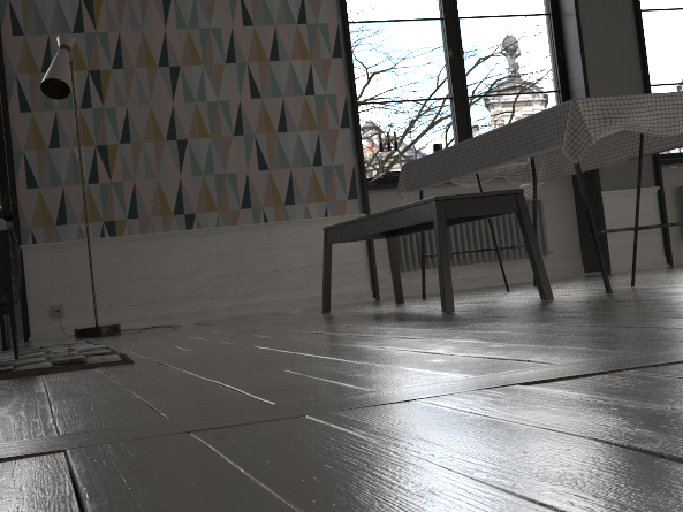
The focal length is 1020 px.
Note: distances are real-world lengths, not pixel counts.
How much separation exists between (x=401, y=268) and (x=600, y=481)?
6.45 m

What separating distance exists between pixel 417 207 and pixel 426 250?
311 cm

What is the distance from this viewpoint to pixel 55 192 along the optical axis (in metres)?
6.36

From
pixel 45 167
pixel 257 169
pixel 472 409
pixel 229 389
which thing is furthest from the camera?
pixel 257 169

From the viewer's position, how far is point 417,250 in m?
7.35

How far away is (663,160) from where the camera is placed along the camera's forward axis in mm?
7715

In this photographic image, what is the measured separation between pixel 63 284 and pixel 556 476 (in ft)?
19.1

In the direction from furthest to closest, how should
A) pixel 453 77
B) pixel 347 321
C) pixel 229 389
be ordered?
pixel 453 77, pixel 347 321, pixel 229 389

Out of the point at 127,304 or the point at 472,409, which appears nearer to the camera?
the point at 472,409

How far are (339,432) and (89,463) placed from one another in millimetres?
288

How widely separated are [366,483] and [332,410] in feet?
1.64

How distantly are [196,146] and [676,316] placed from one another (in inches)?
182

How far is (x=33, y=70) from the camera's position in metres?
6.36

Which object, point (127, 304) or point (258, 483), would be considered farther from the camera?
point (127, 304)

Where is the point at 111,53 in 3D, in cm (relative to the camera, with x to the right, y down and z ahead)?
(-149, -131, 651)

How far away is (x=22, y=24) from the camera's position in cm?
635

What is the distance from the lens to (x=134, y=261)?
6.48 metres

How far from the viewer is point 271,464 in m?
1.03

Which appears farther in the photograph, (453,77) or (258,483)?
(453,77)

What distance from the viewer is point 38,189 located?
6329 millimetres

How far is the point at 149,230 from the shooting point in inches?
257

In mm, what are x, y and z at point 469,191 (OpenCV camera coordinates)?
(935, -475, 7540)

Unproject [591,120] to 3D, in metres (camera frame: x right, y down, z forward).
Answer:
(0.99, -0.54, 4.11)
